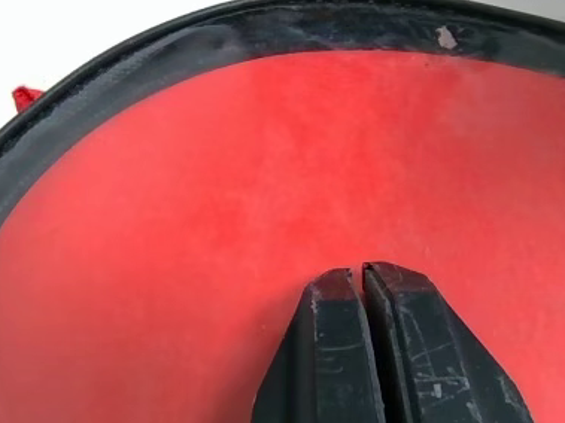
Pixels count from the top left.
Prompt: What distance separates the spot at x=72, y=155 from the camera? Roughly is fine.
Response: 5 in.

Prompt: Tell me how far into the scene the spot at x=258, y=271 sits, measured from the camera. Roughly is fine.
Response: 4 in.

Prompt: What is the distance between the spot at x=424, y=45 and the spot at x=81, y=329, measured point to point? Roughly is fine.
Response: 4 in.

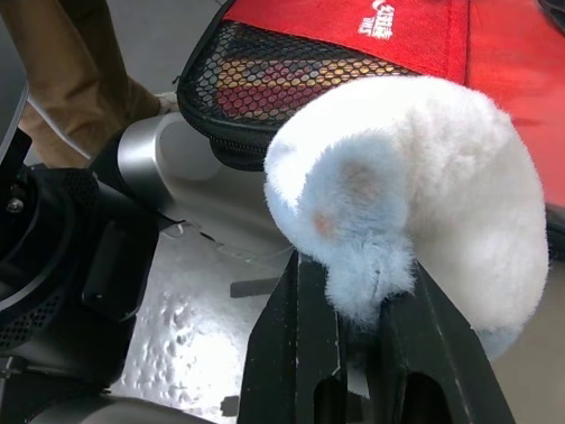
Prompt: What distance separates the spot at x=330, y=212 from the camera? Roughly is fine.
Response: 3 in.

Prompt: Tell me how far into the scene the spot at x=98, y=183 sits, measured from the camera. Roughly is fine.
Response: 14 in.

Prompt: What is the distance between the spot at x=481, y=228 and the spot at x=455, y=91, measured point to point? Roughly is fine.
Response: 1 in.

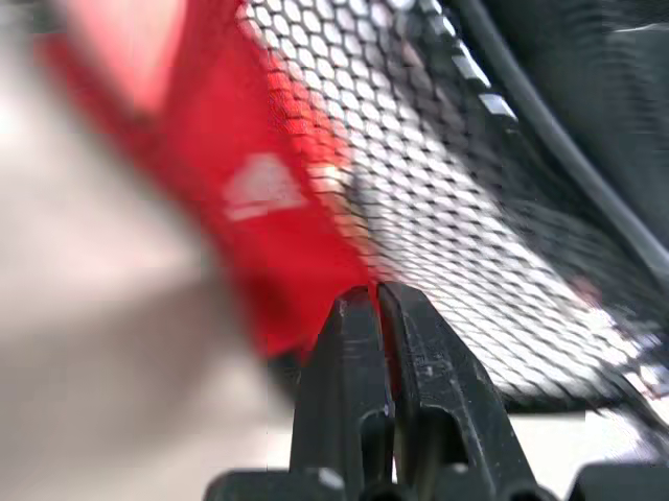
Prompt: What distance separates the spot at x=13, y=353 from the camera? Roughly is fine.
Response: 4 in.

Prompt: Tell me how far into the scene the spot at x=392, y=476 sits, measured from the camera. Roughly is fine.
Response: 3 in.

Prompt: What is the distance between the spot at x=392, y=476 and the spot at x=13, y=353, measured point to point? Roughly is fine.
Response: 4 in.

